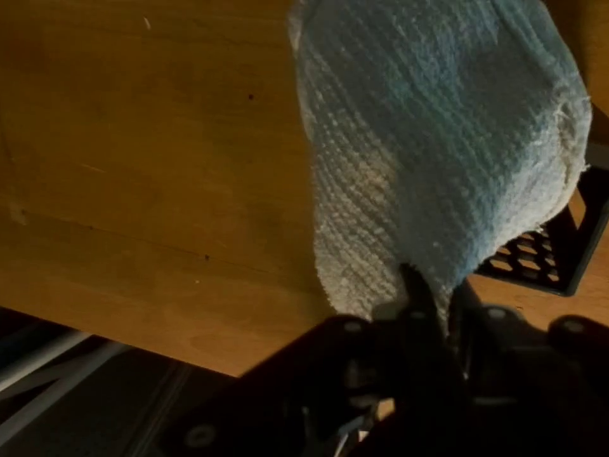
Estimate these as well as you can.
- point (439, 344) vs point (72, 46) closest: point (439, 344)
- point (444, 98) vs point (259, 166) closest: point (444, 98)
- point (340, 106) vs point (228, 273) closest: point (340, 106)
